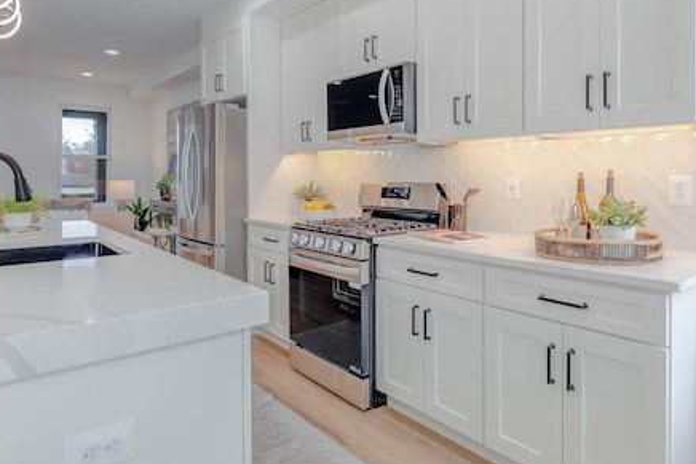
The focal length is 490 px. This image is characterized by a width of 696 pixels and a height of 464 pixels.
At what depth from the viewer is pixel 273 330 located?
3645 mm

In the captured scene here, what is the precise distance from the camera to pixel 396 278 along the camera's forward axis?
243 centimetres

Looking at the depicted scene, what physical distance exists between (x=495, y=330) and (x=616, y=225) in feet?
2.01

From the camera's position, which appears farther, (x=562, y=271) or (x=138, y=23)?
(x=138, y=23)

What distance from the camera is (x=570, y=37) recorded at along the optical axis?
185 cm

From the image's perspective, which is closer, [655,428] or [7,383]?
[7,383]

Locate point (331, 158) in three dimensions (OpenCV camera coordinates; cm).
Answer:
(-12, -59, 392)

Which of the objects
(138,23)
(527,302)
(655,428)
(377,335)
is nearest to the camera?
(655,428)

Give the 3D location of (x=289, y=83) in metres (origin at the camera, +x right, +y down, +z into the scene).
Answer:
(-0.43, -1.13, 3.69)

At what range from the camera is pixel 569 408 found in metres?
1.71

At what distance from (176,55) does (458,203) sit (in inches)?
178

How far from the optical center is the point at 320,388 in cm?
291

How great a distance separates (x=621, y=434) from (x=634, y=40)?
1.37 meters

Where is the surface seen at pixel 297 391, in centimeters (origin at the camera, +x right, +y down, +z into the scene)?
(-27, 88, 289)

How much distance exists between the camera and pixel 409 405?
2.44 metres

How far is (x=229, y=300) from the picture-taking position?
99 cm

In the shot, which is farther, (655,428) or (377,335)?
(377,335)

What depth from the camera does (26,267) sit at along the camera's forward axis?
145cm

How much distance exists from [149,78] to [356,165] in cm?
460

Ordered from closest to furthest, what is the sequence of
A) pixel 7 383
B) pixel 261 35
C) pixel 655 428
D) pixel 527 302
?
pixel 7 383 → pixel 655 428 → pixel 527 302 → pixel 261 35

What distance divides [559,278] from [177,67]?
5.55m

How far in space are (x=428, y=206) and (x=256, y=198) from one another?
1.48 meters

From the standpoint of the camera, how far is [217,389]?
102 centimetres
